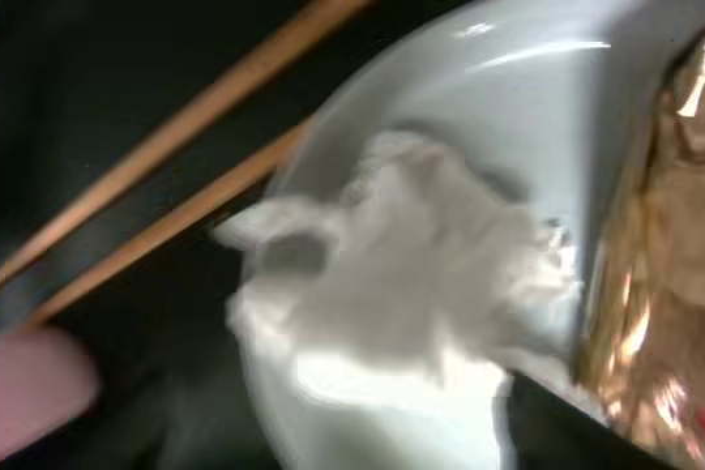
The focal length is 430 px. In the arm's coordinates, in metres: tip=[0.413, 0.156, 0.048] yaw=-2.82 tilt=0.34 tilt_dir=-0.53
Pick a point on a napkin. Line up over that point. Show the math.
Napkin: at (405, 276)
Where the gripper would land: (369, 314)
Error right in the image ≈ 0.012 m
Error up in the image ≈ 0.013 m
Image right, in the arm's axes = (cos(yaw), sin(yaw)) = (cos(-2.82), sin(-2.82)) = (-0.949, -0.316)
Image up, in the arm's axes = (-sin(yaw), cos(yaw)) = (0.316, -0.949)
Move = error right × image right + error up × image up = 0.012 × (-0.949, -0.316) + 0.013 × (0.316, -0.949) = (-0.007, -0.016) m
Goal = tip + move = (0.413, 0.156) + (-0.007, -0.016) = (0.406, 0.140) m
Length of the move = √((-0.007)² + (-0.016)²) = 0.017 m
Lined up already (within 0.02 m)? 0.017 < 0.02, so yes
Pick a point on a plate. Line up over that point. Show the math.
Plate: at (509, 78)
Where the gripper would land: (369, 314)
Error right in the image ≈ 0.039 m
Error up in the image ≈ 0.072 m
Image right, in the arm's axes = (cos(yaw), sin(yaw)) = (cos(-2.82), sin(-2.82)) = (-0.949, -0.316)
Image up, in the arm's axes = (-sin(yaw), cos(yaw)) = (0.316, -0.949)
Move = error right × image right + error up × image up = 0.039 × (-0.949, -0.316) + 0.072 × (0.316, -0.949) = (-0.014, -0.081) m
Goal = tip + move = (0.413, 0.156) + (-0.014, -0.081) = (0.399, 0.075) m
Length of the move = √((-0.014)² + (-0.081)²) = 0.082 m
Lined up already (within 0.02 m)? 0.082 ≥ 0.02, so no
